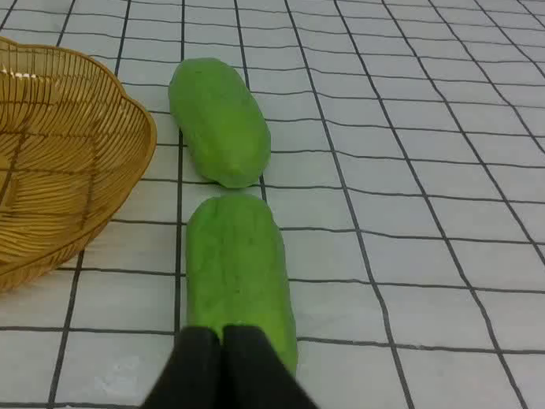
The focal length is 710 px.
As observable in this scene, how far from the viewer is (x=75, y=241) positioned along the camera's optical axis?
0.32 m

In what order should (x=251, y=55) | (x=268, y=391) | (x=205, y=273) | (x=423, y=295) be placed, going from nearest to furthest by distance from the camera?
(x=268, y=391)
(x=205, y=273)
(x=423, y=295)
(x=251, y=55)

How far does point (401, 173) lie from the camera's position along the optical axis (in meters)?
0.46

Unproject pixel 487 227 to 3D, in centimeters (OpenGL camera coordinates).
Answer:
(12.2, -1.3, -42.3)

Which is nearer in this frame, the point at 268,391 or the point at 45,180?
the point at 268,391

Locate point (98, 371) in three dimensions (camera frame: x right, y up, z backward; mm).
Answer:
(-72, -70, -293)

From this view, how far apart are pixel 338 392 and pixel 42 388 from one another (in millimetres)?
123

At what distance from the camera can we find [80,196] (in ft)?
1.25

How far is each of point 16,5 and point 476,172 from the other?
405mm

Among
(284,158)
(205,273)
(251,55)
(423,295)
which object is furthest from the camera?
(251,55)

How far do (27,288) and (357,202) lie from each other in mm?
196

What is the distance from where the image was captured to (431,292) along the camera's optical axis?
369 millimetres

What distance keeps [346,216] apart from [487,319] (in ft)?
0.31

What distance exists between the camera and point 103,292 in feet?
1.08

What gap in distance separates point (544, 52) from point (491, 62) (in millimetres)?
65

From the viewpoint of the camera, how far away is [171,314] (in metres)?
0.33

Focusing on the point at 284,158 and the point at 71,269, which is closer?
the point at 71,269

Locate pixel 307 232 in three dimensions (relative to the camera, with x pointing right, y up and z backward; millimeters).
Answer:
(19, -16, -395)

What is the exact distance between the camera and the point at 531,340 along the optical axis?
0.35 meters

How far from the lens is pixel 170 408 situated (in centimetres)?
8.8

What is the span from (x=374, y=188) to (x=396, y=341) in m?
0.12

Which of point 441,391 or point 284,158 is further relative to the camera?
point 284,158

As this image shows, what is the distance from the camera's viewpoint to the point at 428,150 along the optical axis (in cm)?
48.6
